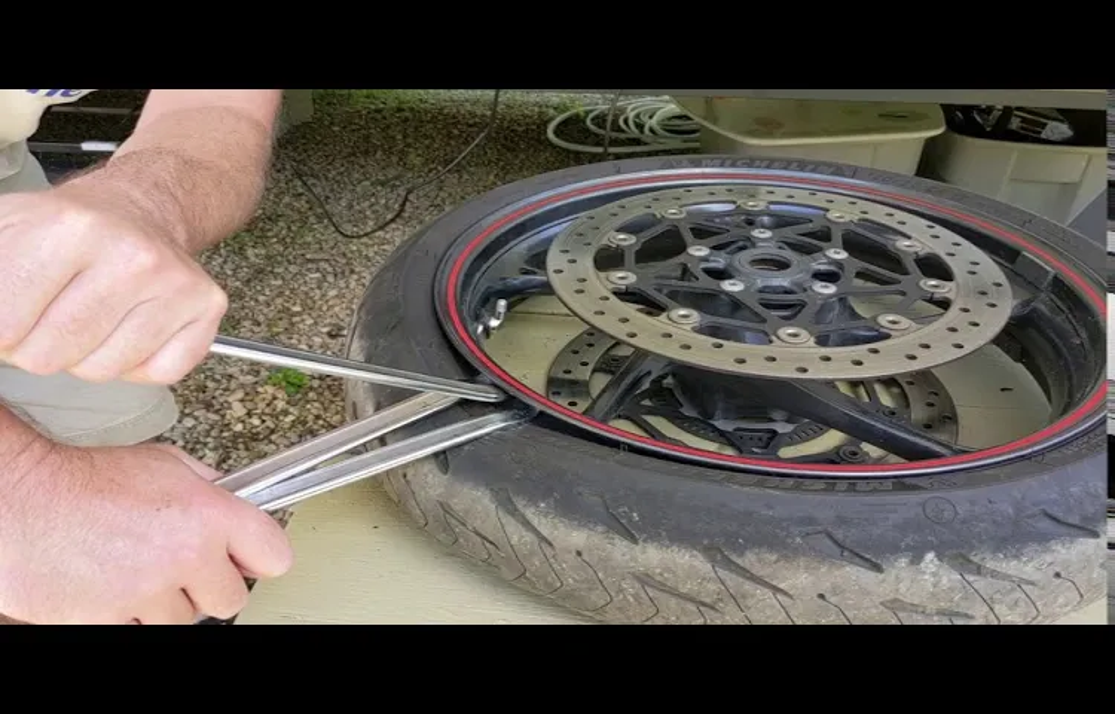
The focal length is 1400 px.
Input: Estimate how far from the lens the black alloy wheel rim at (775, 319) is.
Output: 36.2 inches or so.
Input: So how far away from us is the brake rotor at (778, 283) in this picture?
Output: I'd say 37.3 inches.
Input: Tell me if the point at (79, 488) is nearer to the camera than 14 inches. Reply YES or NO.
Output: NO.
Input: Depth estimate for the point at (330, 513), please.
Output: I'd say 34.9 inches.
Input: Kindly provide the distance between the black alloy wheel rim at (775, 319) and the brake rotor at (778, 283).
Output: Around 1.5 inches, point to point.
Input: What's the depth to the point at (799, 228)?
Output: Roughly 39.7 inches from the viewpoint.
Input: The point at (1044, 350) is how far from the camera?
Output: About 38.2 inches from the camera.
